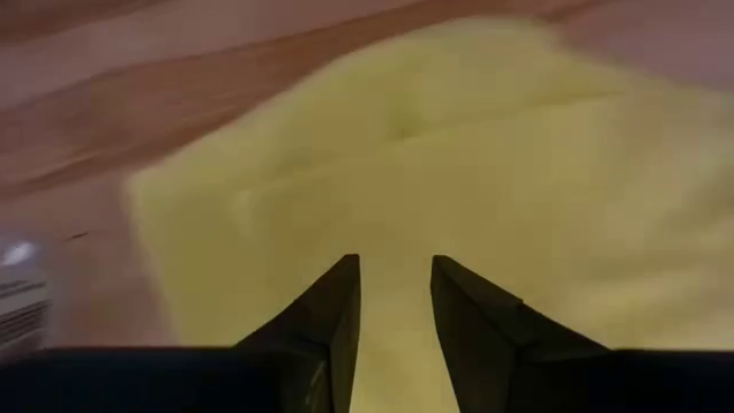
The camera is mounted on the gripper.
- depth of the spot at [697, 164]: 169 millimeters
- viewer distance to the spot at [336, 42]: 147 millimeters
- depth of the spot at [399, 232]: 152 millimeters
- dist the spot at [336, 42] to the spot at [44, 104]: 108 millimeters
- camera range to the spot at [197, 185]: 139 millimeters
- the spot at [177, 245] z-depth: 141 millimeters
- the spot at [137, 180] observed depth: 136 millimeters
